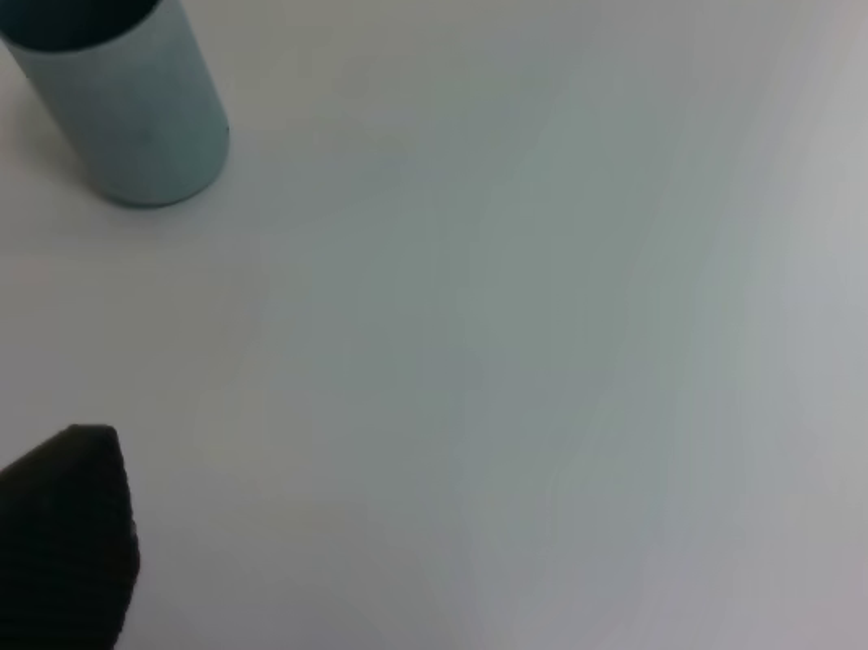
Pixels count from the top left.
left or right the teal cup ... Left.
axial distance tip to the teal cup ... 336 mm.
